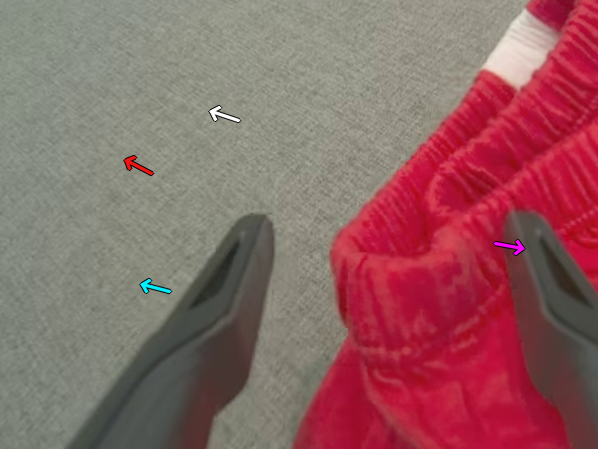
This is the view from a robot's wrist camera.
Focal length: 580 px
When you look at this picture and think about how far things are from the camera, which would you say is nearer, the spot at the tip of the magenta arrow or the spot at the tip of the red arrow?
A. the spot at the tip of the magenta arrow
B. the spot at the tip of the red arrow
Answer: A.
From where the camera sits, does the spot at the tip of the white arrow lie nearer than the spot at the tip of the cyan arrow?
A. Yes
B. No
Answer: B.
